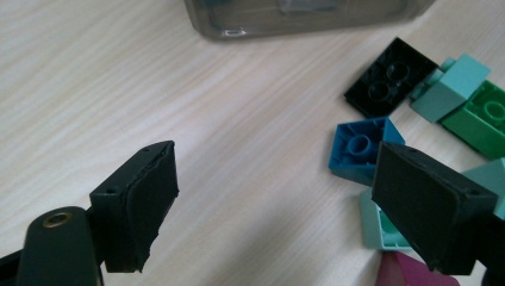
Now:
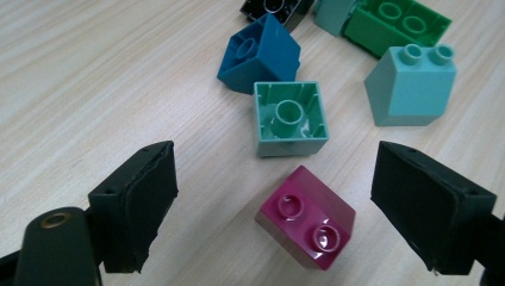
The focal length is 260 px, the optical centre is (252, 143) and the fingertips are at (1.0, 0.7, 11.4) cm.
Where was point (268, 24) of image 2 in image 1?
[387, 130]
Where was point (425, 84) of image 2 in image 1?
out of view
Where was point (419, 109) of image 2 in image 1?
out of view
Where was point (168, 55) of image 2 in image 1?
[278, 135]
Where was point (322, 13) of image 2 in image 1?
[421, 102]
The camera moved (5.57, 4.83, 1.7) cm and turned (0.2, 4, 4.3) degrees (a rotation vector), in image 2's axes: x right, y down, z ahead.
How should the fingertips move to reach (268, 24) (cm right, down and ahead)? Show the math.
In image 1: (387, 130)
Lens distortion: small
With the camera's turn undone = (387, 130) rotated by (-0.2, -4, -4.3) degrees = (363, 122)
Disparity in y = 122 - 24 = 98 px
Pixels from centre = 122 - 143 = -21 px
Depth = (focal length * move down - pixels from centre * move ahead) / disparity = (260 * 4.83 - (-21) * 1.7) / 98 = (1255.8 - (-35.7)) / 98 = 1291.5 / 98 = 13.2 cm
Right of the camera = (x - centre x) * depth / focal length = (268 - 252) * 13.2 / 260 = 0.8 cm
Down from the camera = (y - centre y) * depth / focal length = (24 - 143) * 13.2 / 260 = -6.0 cm
Offset = (right, down, depth) - fingertips = (0.8, -6.0, 13.2) - (1.0, 0.7, 11.4) = (-0.2, -6.7, 1.8) cm
Between the fingers? no
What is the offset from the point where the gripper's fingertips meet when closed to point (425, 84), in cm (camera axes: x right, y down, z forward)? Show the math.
In image 1: out of view, so can't triangulate
Estimated depth ≈ 13.0 cm
Right of the camera ≈ 8.8 cm
Down from the camera ≈ -3.0 cm
Offset = (right, down, depth) - fingertips = (8.8, -3.0, 13.0) - (1.0, 0.7, 11.4) = (7.8, -3.7, 1.6) cm
Between the fingers? no
